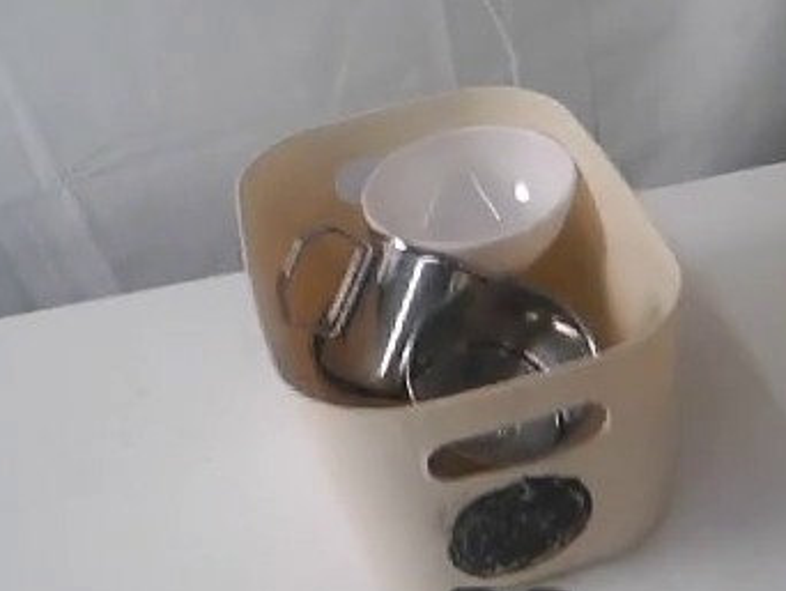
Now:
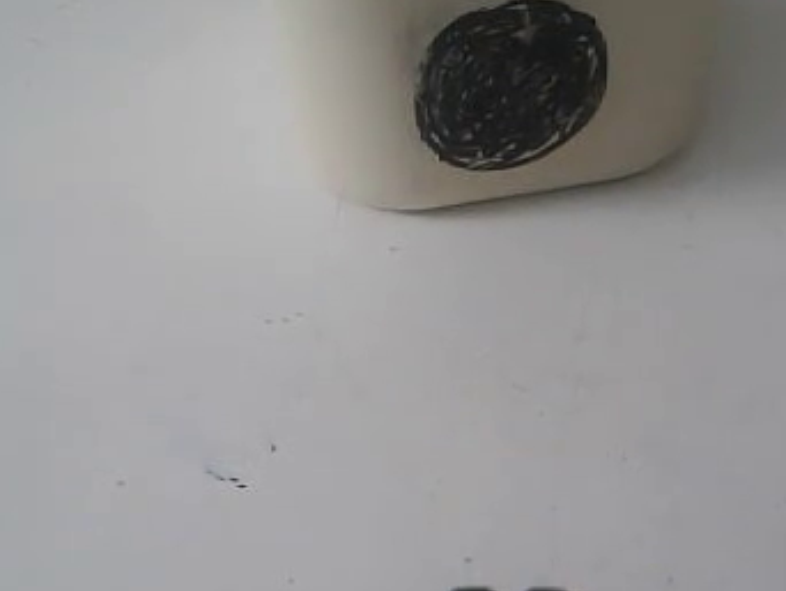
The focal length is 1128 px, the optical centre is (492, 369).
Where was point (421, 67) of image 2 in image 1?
[451, 529]
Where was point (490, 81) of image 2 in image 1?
[503, 527]
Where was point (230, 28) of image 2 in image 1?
[286, 399]
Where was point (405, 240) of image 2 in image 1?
out of view
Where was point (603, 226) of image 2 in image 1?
out of view
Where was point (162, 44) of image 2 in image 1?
[233, 423]
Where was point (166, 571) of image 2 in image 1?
out of view
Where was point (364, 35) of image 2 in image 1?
[407, 518]
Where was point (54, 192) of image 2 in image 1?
out of view
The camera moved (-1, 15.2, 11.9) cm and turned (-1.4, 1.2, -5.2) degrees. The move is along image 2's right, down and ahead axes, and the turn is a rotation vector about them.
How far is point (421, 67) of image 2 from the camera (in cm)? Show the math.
Same point in image 1: (451, 529)
Lens distortion: small
Corrected for the turn = (451, 529) rotated by (1.4, -1.2, 5.2) degrees = (414, 496)
Parallax in y = 496 − 67 = 429 px
Pixels from centre = 496 − 369 = 127 px
Depth = (focal length × move down − pixels from centre × move ahead) / parallax = (1128 × 15.2 − 127 × 11.9) / 429 = (17145.6 − 1511.3) / 429 = 15634.3 / 429 = 36.4 cm
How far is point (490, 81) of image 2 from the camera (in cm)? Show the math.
Same point in image 1: (503, 527)
Lens distortion: small
Corrected for the turn = (503, 527) rotated by (1.4, -1.2, 5.2) degrees = (466, 498)
Parallax in y = 498 − 81 = 417 px
Pixels from centre = 498 − 369 = 129 px
Depth = (focal length × move down − pixels from centre × move ahead) / parallax = (1128 × 15.2 − 129 × 11.9) / 417 = (17145.6 − 1535.1) / 417 = 15610.5 / 417 = 37.4 cm
